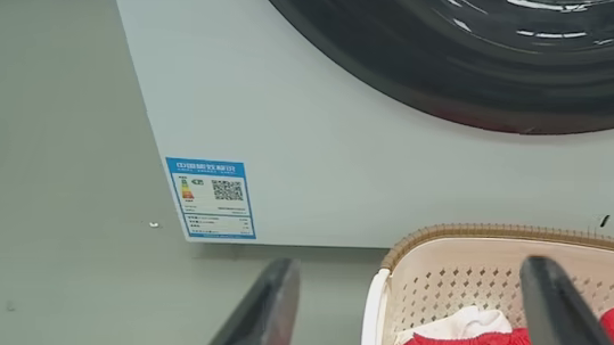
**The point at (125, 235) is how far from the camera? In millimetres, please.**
647

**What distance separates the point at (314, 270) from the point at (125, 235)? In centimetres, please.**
20.9

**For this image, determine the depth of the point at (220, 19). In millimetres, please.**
441

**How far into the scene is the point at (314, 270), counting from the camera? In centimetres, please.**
61.7

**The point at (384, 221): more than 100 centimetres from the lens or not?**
nope

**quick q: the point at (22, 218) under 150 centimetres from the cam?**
yep

